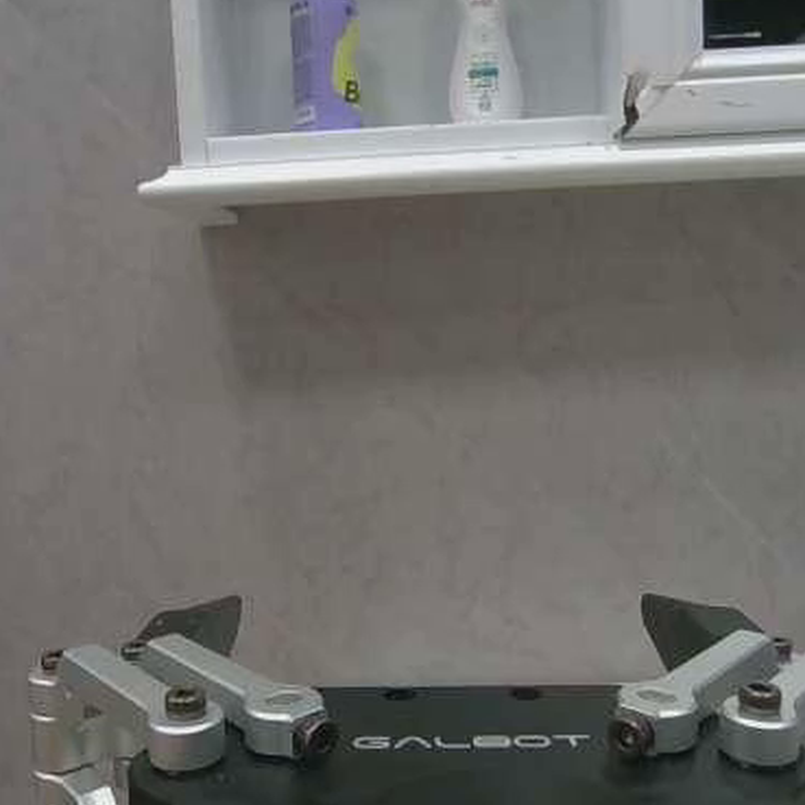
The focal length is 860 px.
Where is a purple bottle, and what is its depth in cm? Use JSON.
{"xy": [326, 40], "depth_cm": 55.4}
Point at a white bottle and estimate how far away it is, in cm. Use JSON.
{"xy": [483, 14], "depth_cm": 55.8}
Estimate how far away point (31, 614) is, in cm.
69.7
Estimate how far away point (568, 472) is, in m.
0.645
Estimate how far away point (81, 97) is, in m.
0.652
